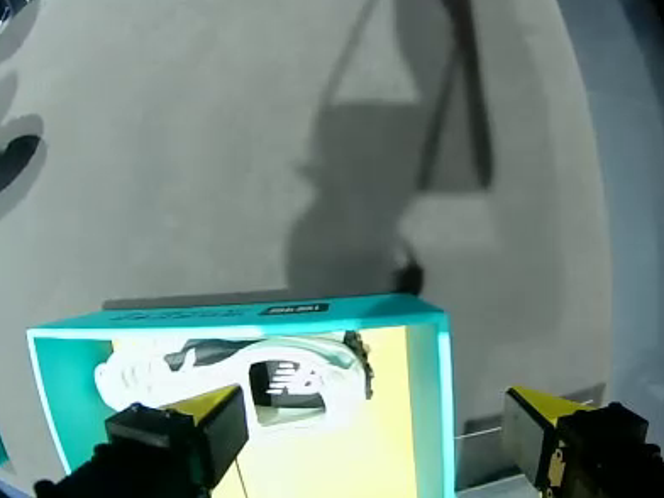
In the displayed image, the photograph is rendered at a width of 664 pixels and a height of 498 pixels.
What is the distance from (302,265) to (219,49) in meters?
0.284

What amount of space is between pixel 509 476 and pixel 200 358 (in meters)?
0.402

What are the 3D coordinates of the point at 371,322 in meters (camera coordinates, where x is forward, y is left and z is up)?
(0.228, -0.025, -0.048)

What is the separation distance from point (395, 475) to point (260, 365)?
20.9cm

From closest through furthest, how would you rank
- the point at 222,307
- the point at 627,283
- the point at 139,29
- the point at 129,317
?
the point at 129,317 < the point at 222,307 < the point at 139,29 < the point at 627,283

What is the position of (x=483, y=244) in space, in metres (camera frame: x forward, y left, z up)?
(0.364, -0.163, 0.005)

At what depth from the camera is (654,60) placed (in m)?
1.051

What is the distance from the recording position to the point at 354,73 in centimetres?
37.3

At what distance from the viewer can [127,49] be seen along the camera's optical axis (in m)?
0.386

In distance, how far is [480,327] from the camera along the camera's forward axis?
363 mm

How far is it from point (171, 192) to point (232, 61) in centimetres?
16.8

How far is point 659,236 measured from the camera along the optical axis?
40.52 inches

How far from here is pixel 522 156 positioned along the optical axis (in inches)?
14.38

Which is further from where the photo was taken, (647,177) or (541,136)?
(647,177)

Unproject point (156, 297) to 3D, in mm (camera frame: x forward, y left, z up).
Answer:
(376, 204, -52)

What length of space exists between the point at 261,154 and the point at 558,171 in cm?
34.6

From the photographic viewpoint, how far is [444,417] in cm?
22.6

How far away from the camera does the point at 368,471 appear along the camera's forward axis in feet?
1.169

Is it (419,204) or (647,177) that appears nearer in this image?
(419,204)

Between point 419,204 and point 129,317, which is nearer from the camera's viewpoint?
point 129,317

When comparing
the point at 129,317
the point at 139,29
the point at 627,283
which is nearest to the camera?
the point at 129,317

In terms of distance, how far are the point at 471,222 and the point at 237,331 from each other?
0.266m

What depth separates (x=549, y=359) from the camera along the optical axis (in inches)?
14.12
